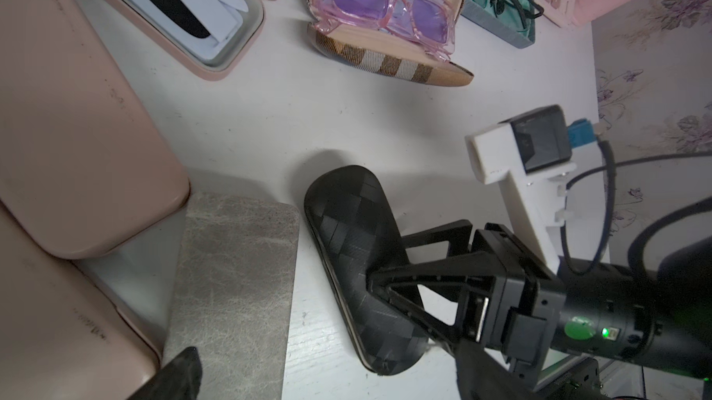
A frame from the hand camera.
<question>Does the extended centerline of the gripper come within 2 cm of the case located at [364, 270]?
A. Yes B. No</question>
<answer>B</answer>
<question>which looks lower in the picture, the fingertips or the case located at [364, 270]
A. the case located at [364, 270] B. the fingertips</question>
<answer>B</answer>
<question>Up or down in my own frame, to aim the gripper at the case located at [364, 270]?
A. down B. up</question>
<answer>A</answer>
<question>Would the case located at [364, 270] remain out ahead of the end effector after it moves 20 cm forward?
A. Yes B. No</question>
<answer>B</answer>
